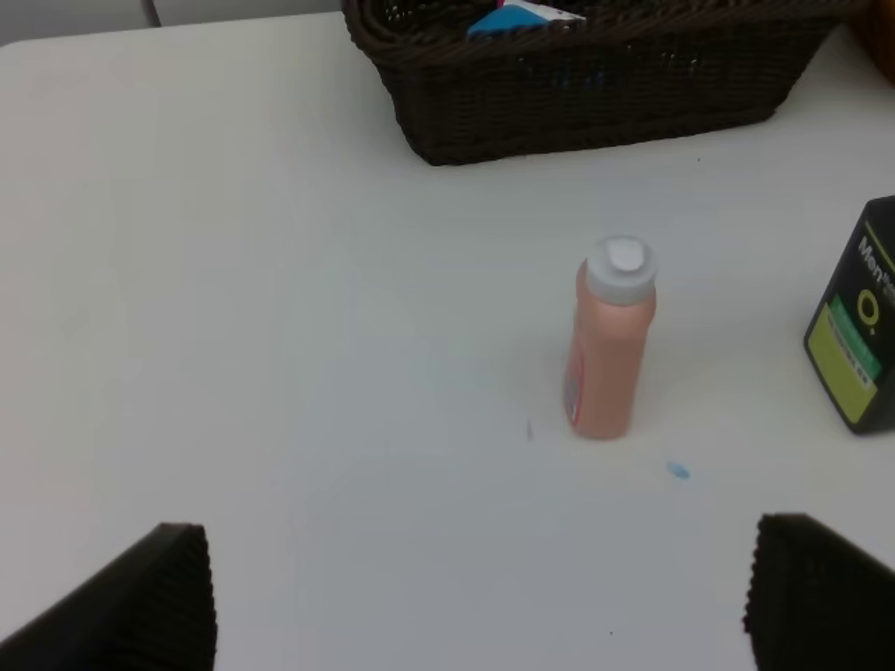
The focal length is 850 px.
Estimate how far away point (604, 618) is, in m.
0.371
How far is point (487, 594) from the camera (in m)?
0.379
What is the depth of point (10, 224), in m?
0.521
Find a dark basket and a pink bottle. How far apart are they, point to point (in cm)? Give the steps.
Dark basket: at (588, 98), depth ~ 50.7 cm
Pink bottle: at (614, 340), depth ~ 35.7 cm
Difference in the image plane ~ 14.5 cm
Depth difference = 50.7 - 35.7 = 15.0 cm
Straight-line distance = sqrt(difference in the image plane**2 + depth difference**2) = sqrt(14.5**2 + 15.0**2) = 20.9 cm
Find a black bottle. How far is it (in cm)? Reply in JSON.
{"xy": [860, 337], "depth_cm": 39.0}
